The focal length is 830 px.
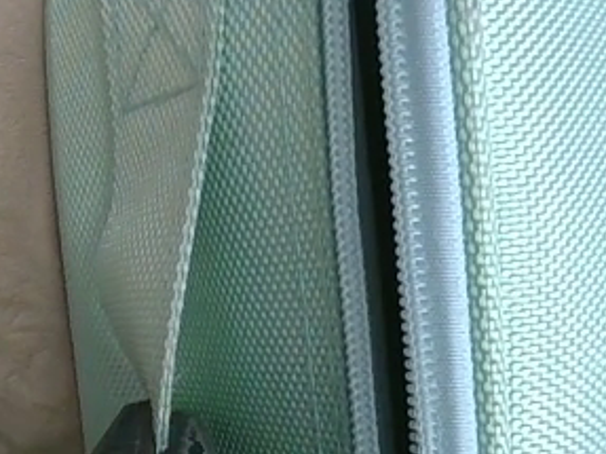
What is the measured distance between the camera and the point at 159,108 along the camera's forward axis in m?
0.14

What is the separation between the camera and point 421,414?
0.11 meters

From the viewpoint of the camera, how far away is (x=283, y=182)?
0.394ft

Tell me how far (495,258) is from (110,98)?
3.07 inches

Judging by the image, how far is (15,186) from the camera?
16.6 centimetres

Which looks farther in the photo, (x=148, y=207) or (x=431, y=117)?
(x=148, y=207)

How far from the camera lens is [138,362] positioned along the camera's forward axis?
0.448ft

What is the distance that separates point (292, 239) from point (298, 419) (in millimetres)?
27

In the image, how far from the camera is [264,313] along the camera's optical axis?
0.405ft

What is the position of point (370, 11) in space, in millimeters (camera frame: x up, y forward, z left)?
(29, 115, -9)

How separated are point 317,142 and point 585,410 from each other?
0.185 feet

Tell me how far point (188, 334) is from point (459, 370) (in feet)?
0.15

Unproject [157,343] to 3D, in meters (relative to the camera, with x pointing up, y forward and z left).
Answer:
(-0.019, 0.131, 0.024)

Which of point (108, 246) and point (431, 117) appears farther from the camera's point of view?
point (108, 246)

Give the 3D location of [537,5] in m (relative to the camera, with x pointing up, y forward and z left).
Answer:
(0.031, 0.123, -0.033)

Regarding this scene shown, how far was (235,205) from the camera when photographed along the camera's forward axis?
12.6 cm

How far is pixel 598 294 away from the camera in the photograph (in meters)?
0.13

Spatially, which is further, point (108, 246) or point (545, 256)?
point (108, 246)

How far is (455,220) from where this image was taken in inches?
4.29
